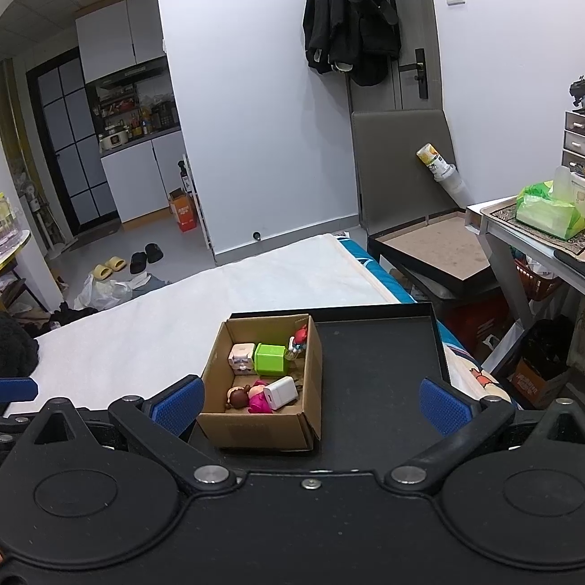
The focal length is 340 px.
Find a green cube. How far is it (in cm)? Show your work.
Position in the image: (270, 362)
Edge pixels: (253, 359), (286, 360)
Size in pixels = sqrt((286 - 253)^2 + (360 - 359)^2) = 33 px
Actual size ≈ 5.5 cm
Depth = focal length * actual size / size in pixels = 340 * 5.5 / 33 = 56.7 cm
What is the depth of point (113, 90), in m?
2.33
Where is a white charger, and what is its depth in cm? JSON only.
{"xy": [280, 393], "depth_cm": 50.2}
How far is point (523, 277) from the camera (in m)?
0.66
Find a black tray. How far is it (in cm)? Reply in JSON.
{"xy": [380, 350], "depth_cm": 59.7}
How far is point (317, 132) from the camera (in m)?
1.71
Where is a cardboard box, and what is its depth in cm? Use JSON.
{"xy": [292, 427], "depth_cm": 40.3}
